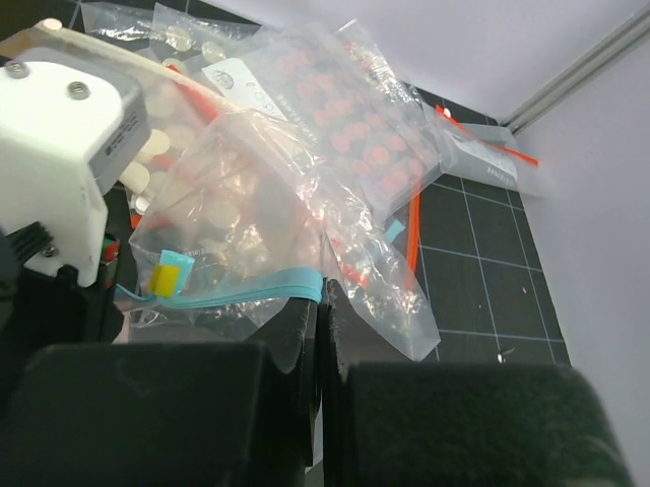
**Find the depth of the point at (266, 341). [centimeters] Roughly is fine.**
9

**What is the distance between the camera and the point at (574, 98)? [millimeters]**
677

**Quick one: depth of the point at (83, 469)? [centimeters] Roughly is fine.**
3

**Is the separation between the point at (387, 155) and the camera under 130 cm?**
Yes

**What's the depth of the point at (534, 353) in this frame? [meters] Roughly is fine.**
0.52

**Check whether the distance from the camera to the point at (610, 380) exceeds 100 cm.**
No

